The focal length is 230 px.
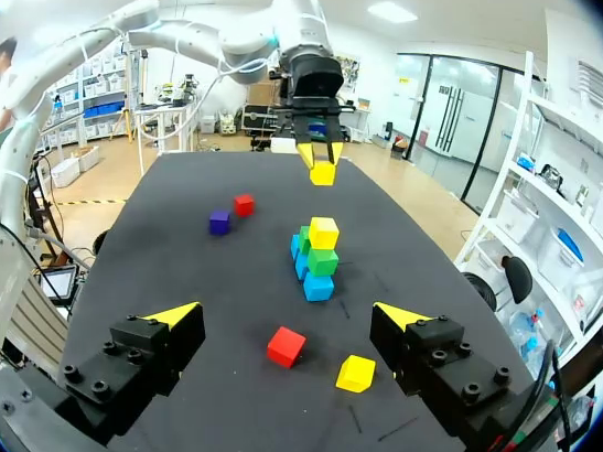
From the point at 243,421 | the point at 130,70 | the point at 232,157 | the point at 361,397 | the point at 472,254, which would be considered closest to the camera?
the point at 243,421

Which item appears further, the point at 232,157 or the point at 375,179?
the point at 375,179

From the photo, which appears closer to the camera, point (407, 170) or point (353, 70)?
point (407, 170)

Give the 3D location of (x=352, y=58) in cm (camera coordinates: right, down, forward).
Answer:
(103.6, -333.4, 370.5)

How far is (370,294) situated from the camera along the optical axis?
1.080 ft

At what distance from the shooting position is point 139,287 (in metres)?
0.258

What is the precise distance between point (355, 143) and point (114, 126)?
475.5cm

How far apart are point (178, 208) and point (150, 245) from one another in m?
0.116

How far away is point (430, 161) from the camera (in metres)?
3.654

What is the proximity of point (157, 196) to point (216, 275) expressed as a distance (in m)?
0.275

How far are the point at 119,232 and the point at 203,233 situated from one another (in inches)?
6.64

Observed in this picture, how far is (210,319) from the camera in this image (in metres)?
0.251

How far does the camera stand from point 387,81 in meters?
4.063

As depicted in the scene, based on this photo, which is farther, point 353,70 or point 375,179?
point 353,70

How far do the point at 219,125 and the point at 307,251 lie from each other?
3.911m

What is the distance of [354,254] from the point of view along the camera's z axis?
0.403m

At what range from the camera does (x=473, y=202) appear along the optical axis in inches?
111.75

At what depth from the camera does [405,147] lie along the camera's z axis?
13.286 feet

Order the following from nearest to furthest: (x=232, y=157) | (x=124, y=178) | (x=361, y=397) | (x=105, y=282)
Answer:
(x=361, y=397), (x=105, y=282), (x=232, y=157), (x=124, y=178)

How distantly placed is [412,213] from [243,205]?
2.267 m

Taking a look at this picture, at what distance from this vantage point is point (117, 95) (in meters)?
2.736

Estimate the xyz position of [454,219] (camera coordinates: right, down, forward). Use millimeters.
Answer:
(1860, -71, 2391)

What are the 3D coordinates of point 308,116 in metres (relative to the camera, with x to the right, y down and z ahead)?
(0.011, -0.172, 0.338)
